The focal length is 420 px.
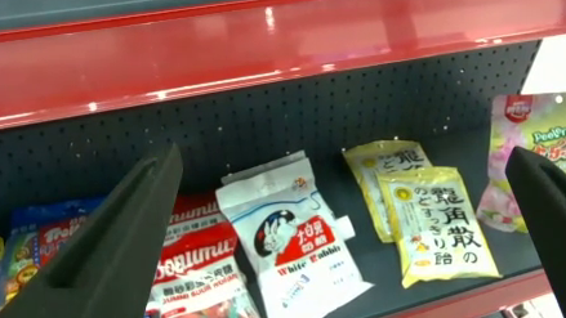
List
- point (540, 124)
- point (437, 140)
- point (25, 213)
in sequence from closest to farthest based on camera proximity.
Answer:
point (540, 124), point (25, 213), point (437, 140)

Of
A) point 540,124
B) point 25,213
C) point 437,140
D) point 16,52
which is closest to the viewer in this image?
point 16,52

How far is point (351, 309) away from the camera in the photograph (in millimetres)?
511

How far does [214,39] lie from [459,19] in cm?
13.1

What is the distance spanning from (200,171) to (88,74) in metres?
0.460

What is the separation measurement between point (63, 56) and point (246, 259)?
0.401 metres

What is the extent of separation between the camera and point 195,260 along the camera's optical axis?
523mm

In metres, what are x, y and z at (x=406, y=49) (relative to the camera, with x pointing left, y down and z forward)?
(-0.067, -0.059, 0.225)

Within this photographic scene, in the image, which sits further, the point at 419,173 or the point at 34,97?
the point at 419,173

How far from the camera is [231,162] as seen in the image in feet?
2.175

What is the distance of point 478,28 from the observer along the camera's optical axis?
0.756 feet

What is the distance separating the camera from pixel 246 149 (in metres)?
0.657

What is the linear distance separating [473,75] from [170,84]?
0.599 meters

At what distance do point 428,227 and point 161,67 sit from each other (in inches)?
18.16

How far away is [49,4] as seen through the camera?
206 millimetres

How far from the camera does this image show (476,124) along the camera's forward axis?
0.742m

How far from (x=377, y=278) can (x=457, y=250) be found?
0.114 meters

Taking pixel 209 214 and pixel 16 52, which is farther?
pixel 209 214

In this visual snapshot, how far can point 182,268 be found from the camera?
0.522m

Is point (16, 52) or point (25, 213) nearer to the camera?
point (16, 52)

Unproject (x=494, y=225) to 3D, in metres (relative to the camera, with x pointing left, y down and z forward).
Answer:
(-0.307, 0.097, 0.586)

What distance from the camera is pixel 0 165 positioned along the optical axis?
578 millimetres

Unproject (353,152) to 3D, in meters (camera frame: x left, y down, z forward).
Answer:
(-0.119, -0.009, 0.694)
